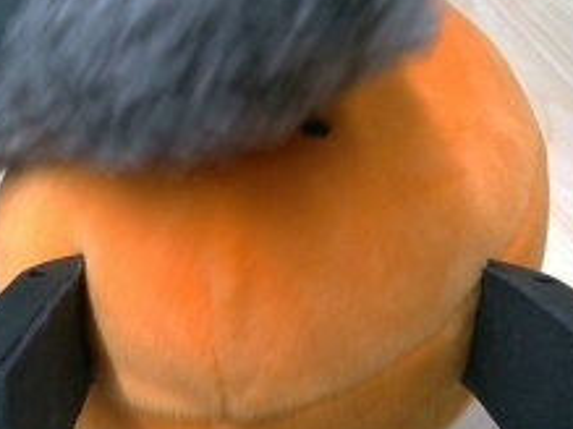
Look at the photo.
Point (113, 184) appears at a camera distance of 8.7 cm.
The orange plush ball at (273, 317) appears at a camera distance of 7.9 cm.
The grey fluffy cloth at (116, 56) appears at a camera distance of 7.8 cm.
